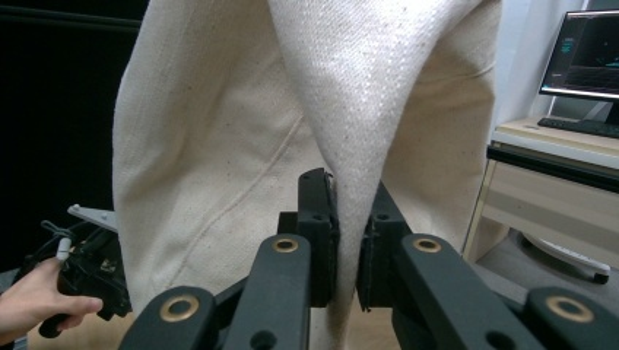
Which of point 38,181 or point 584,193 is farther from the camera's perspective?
point 584,193

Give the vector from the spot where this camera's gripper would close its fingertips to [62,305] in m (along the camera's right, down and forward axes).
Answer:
(-0.267, 0.128, 0.217)

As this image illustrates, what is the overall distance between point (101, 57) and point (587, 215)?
5.860ft

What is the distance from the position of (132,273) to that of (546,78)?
1873 millimetres

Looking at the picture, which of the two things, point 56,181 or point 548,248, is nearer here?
point 56,181

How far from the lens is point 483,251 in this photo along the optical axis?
1.73 metres

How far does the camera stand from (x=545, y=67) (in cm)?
146.8

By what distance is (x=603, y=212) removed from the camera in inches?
44.86

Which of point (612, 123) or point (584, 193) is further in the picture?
point (612, 123)

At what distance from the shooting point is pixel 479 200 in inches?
57.78

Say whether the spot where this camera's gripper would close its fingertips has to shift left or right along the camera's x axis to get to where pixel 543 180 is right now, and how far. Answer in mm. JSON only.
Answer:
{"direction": "right", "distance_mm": 941}

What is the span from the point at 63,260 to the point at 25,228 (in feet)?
3.10

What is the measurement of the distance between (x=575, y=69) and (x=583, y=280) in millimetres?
1058

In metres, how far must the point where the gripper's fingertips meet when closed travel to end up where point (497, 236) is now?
2.04

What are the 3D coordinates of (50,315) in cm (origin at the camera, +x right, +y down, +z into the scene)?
(-27.0, 14.7, 33.0)

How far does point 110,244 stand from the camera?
14.08 inches

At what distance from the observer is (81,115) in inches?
39.81

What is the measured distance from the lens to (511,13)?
1197mm

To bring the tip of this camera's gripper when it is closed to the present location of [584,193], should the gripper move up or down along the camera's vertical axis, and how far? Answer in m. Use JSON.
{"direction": "down", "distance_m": 0.057}

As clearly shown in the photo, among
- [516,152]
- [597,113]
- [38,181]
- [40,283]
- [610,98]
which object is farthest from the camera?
[597,113]

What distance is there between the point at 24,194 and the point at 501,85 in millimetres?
1740

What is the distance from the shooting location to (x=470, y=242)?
1532 mm

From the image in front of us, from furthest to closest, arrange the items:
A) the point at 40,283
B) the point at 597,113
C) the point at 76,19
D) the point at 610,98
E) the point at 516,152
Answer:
the point at 597,113 → the point at 610,98 → the point at 516,152 → the point at 76,19 → the point at 40,283

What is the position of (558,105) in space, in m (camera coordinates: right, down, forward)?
(1.371, -0.385, 1.722)

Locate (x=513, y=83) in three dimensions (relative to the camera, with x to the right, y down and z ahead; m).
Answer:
(0.848, -0.381, 1.300)

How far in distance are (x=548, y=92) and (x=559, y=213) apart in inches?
24.53

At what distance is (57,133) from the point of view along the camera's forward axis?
990mm
